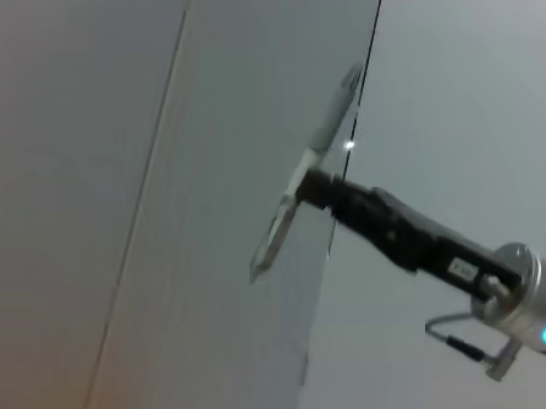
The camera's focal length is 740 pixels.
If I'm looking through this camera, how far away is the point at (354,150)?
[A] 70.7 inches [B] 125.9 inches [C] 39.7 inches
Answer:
[C] 39.7 inches
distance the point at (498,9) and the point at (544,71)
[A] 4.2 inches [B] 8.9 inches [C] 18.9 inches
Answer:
[A] 4.2 inches
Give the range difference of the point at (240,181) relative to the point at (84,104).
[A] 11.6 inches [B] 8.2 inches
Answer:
[B] 8.2 inches
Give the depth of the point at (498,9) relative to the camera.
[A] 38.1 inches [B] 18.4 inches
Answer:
[A] 38.1 inches
